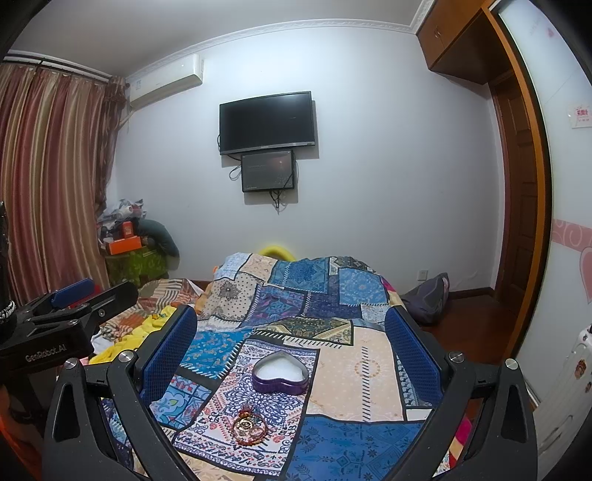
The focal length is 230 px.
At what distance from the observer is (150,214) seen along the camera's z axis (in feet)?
6.175

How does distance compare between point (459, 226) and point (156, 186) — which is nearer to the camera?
point (459, 226)

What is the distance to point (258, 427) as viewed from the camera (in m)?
0.260

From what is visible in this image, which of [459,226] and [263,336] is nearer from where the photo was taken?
[263,336]

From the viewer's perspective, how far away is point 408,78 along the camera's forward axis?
1303 millimetres

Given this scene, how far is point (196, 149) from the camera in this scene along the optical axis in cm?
169.6

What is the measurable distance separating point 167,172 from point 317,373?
2004 millimetres

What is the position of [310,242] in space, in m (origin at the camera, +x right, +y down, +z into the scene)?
(0.164, -0.015, 1.729)

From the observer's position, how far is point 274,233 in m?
1.754

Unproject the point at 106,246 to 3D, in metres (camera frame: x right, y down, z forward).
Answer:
(-1.495, 0.020, 1.435)

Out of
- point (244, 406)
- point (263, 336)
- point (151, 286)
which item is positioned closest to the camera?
point (244, 406)

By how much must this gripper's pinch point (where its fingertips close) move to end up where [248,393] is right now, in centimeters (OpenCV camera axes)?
(-7.1, 22.5, 20.8)

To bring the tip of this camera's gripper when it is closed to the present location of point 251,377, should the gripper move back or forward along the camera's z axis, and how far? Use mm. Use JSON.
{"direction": "forward", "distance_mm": 245}

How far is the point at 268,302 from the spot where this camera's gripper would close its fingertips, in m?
0.728

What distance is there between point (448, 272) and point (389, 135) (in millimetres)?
1236

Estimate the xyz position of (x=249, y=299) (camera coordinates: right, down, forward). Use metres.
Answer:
(-0.150, 0.210, 0.855)

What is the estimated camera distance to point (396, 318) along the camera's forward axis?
0.101 m

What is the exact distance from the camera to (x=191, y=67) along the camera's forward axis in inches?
55.38

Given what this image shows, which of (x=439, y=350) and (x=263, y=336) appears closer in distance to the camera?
(x=439, y=350)

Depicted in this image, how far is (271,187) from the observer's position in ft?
5.264

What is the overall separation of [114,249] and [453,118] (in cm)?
291.4

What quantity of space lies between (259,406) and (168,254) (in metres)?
1.867

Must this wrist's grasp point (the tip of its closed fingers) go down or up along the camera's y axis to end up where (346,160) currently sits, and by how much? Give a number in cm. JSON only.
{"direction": "up", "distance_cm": 64.6}

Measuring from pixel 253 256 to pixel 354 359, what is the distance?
0.769 meters

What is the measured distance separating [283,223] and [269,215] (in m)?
0.125

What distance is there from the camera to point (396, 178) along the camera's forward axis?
1521 mm

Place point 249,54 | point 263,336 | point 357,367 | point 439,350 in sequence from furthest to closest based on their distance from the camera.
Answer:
point 249,54
point 263,336
point 357,367
point 439,350
